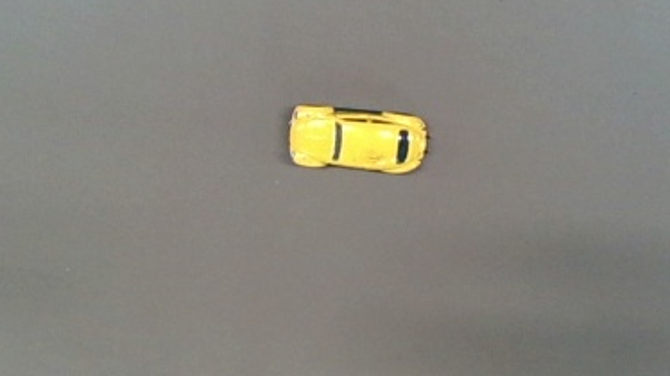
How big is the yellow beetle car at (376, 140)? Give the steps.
Physical span: about 10.4 cm
Edges: (291, 134), (426, 145)
Span in pixels = sqrt((426 - 291)^2 + (145 - 134)^2) = 135 px
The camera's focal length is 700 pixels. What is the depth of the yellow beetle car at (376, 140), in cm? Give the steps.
Depth = focal length * physical span / span in pixels = 700 * 10.4 / 135 = 53.9 cm
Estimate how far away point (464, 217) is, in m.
0.566
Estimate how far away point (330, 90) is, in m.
0.550
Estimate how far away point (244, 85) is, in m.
0.551
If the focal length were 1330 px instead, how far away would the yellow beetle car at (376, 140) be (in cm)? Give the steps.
Depth = focal length * physical span / span in pixels = 1330 * 10.4 / 135 = 102.5 cm
